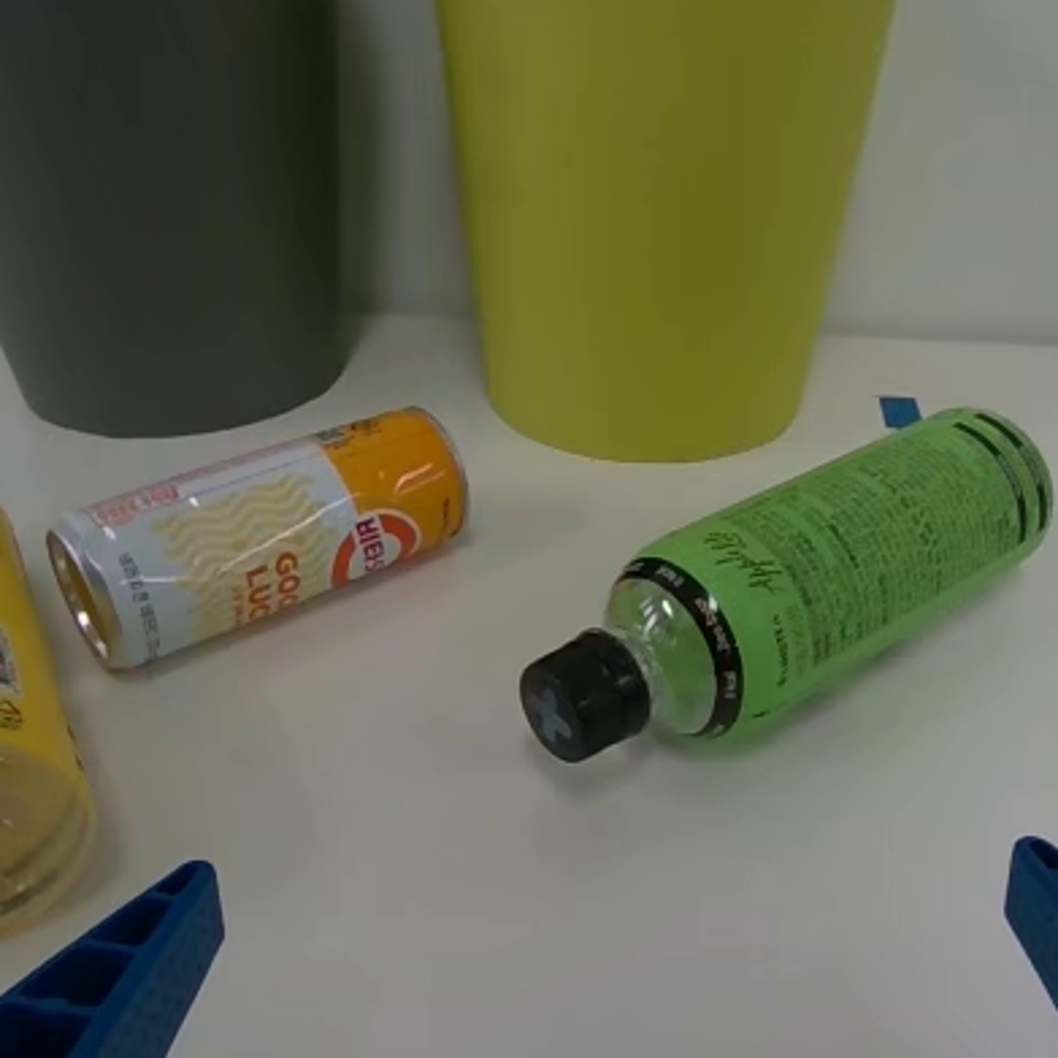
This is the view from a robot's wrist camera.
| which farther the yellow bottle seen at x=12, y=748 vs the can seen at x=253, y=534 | the can |
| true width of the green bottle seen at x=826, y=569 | 6.2 centimeters |
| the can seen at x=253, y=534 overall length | 13.6 centimeters |
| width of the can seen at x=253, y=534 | 5.3 centimeters |
